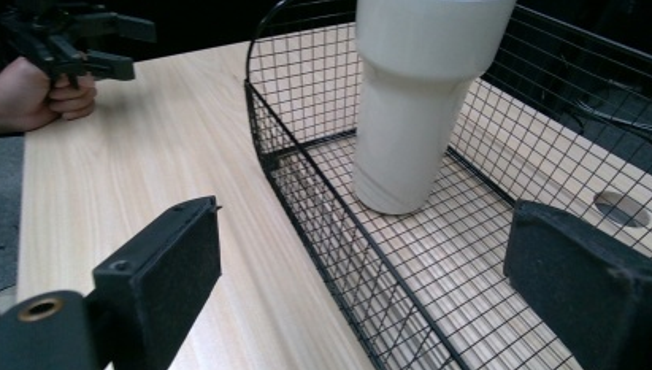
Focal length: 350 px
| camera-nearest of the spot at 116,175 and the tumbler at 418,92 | The tumbler at 418,92 |
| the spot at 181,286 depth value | 3.0 inches |
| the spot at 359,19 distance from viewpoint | 8.9 inches |
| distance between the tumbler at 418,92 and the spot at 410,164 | 2.6 inches |
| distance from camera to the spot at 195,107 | 17.9 inches |
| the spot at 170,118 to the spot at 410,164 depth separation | 6.2 inches |
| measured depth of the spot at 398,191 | 11.8 inches |
